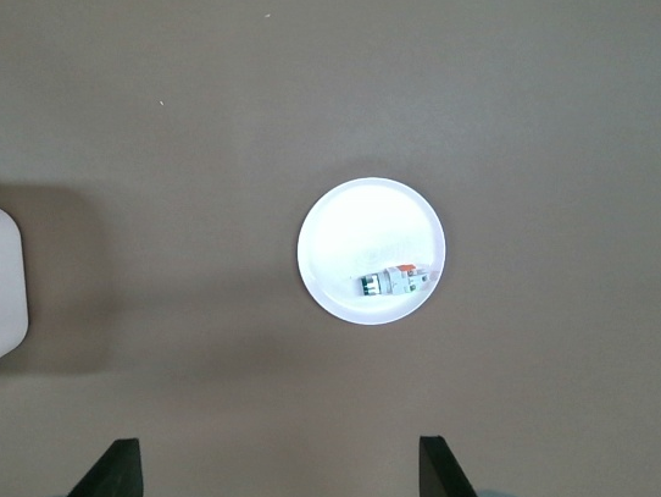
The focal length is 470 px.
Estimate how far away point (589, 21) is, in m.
0.561
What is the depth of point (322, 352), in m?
0.631
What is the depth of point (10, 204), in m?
0.609
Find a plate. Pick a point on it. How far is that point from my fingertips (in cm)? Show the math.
Where the fingertips would meet: at (280, 445), depth ~ 16.4 cm
Plate: at (372, 225), depth ~ 60.0 cm
Forward = object depth - fingertip depth = 60.0 - 16.4 = 43.6 cm
Right of the fingertips ~ 8.8 cm
Down from the fingertips ~ -12.0 cm
Total distance = sqrt(forward**2 + right**2 + down**2) = sqrt(43.6**2 + 8.8**2 + (-12.0)**2) = 46.1 cm
